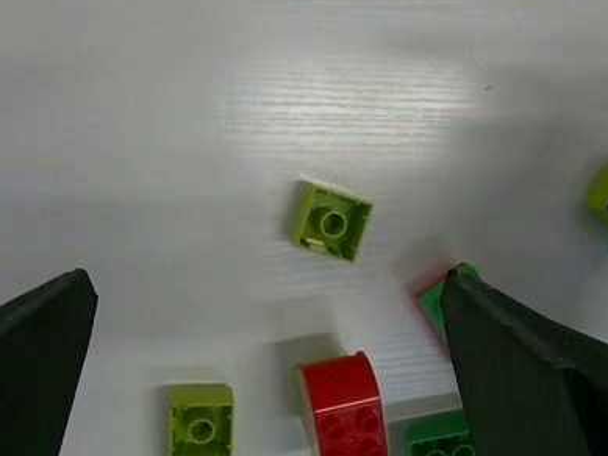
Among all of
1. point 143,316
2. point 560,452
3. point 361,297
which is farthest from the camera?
point 361,297

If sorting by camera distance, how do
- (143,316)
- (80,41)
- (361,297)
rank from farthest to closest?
(361,297) > (143,316) > (80,41)

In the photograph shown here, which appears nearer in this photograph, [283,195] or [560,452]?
[560,452]

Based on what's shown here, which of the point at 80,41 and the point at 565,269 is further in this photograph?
the point at 565,269

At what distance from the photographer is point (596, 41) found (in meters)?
0.331

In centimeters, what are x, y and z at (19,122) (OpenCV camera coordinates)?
(-13.2, -4.9, 28.0)

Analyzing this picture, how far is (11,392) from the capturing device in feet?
0.351

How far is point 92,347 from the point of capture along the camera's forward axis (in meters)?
0.306

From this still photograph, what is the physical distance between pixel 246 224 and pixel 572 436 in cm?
23.7

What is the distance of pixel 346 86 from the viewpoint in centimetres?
30.8

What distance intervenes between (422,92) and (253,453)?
0.696 feet

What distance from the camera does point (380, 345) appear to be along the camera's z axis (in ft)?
1.107

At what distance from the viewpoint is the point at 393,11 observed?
1.003 ft

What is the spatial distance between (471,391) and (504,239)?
0.224 m

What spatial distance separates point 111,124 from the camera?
28.8 cm

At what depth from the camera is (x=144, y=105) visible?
0.951ft

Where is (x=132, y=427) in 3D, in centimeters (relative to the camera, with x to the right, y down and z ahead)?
(-8.9, 10.3, 31.7)

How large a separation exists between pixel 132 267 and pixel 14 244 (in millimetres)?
56

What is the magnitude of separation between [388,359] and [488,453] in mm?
221

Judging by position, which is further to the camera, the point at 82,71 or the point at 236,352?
the point at 236,352

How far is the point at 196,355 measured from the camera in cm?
31.7

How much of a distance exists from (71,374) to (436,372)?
25.1 centimetres

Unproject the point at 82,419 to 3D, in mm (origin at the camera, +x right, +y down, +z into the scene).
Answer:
(-113, 97, 311)
